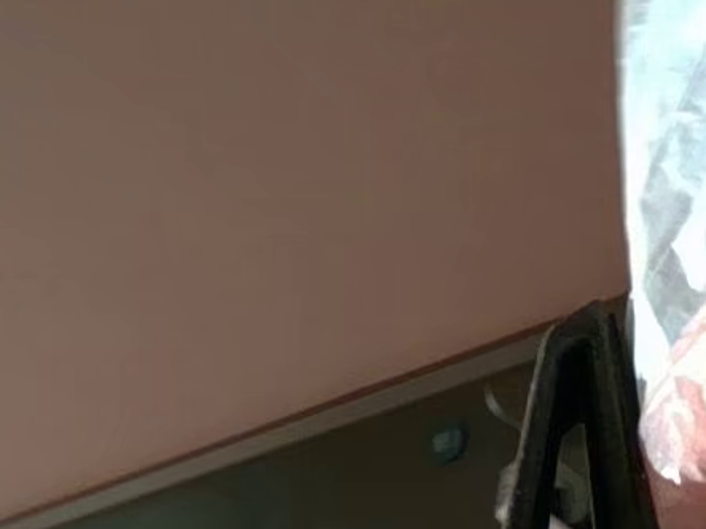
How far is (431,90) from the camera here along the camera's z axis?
60.8 centimetres

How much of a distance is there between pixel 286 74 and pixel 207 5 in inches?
2.15

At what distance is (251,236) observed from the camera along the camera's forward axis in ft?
2.28

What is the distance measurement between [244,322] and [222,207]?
3.50 inches

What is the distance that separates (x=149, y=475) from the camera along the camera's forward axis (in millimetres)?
871

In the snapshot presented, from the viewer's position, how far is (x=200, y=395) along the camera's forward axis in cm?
78.6

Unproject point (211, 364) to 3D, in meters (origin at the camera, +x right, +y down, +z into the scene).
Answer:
(-0.099, 0.073, 0.763)

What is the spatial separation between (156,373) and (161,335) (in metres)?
0.04

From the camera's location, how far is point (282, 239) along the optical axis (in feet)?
2.27

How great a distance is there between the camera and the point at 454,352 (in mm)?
704

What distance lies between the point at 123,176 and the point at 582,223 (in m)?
0.29

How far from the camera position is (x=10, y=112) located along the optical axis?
0.69 meters

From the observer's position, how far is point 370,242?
67.4 centimetres

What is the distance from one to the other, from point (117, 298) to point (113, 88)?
0.16 metres

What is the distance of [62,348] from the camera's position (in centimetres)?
78.8

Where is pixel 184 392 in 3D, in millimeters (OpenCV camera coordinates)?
(-122, 96, 787)

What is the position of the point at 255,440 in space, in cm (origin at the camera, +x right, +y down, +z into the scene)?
(-7.4, 13.8, 81.8)

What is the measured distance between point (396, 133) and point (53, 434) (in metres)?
0.39
